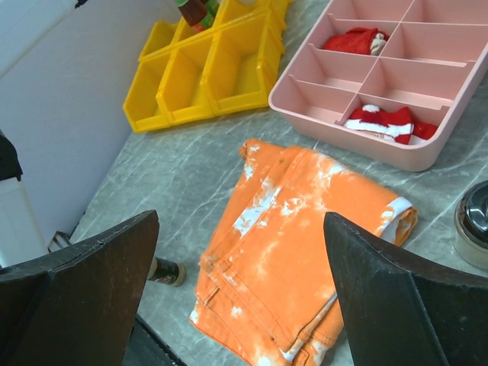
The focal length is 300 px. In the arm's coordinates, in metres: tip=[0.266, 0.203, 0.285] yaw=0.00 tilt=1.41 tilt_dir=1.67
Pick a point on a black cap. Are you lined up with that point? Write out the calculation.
Black cap: pixel (473, 205)
Going straight down, the gripper lands at: (365, 293)
Offset right in the picture ~ 0.119 m
Offset up in the picture ~ 0.045 m
Picture right, in the arm's axes = (cos(yaw), sin(yaw)) = (cos(0.00), sin(0.00)) = (1.000, 0.000)
Picture up, in the arm's axes = (-sin(yaw), cos(yaw)) = (0.000, 1.000)
Move = offset right * picture right + offset up * picture up = 0.119 * (1.000, 0.000) + 0.045 * (0.000, 1.000) = (0.119, 0.045) m
Target = tip + move = (0.266, 0.203) + (0.119, 0.045) = (0.385, 0.248) m
Length of the move = sqrt(0.119**2 + 0.045**2) = 0.127 m
Lined up (within 0.02 m)? 0.127 >= 0.02, so no
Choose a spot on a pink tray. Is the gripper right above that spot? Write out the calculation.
Pink tray: pixel (429, 69)
Going straight down, the gripper lands at: (365, 293)
Offset right in the picture ~ 0.134 m
Offset up in the picture ~ 0.243 m
Picture right, in the arm's axes = (cos(yaw), sin(yaw)) = (cos(0.00), sin(0.00)) = (1.000, 0.000)
Picture up, in the arm's axes = (-sin(yaw), cos(yaw)) = (0.000, 1.000)
Move = offset right * picture right + offset up * picture up = 0.134 * (1.000, 0.000) + 0.243 * (0.000, 1.000) = (0.134, 0.243) m
Target = tip + move = (0.266, 0.203) + (0.134, 0.243) = (0.400, 0.446) m
Length of the move = sqrt(0.134**2 + 0.243**2) = 0.277 m
Lined up (within 0.02 m)? 0.277 >= 0.02, so no
